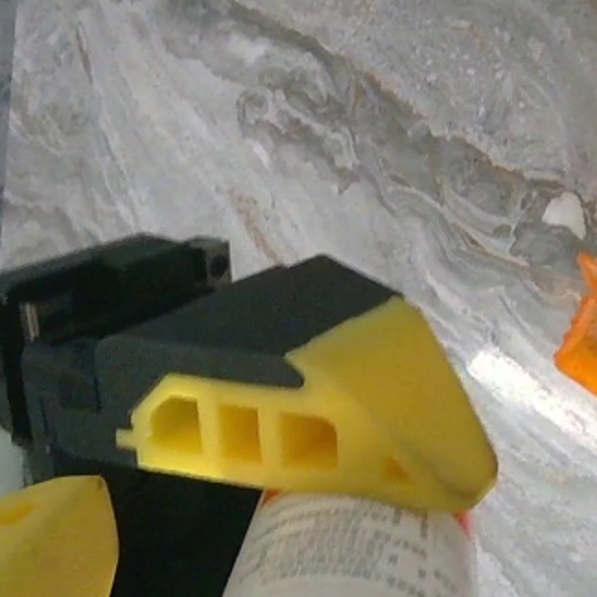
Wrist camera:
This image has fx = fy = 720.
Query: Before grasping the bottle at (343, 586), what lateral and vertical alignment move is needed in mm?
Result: left by 5 mm, then down by 17 mm
